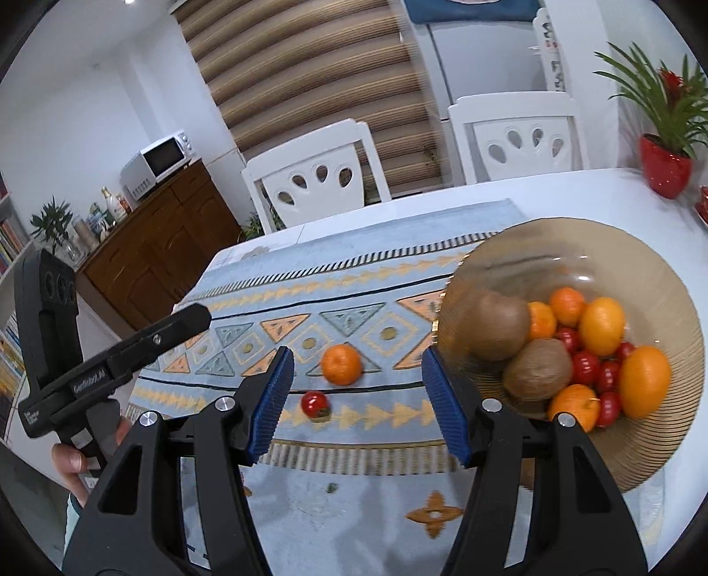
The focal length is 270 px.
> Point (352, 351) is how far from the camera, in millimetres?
~271 millimetres
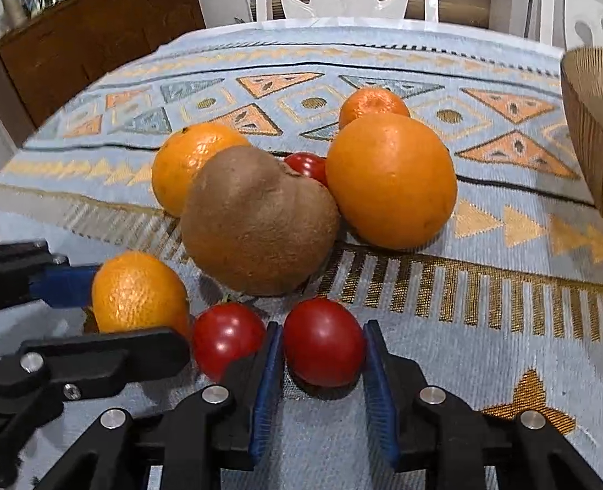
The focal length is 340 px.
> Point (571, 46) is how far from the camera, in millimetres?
~379 millimetres
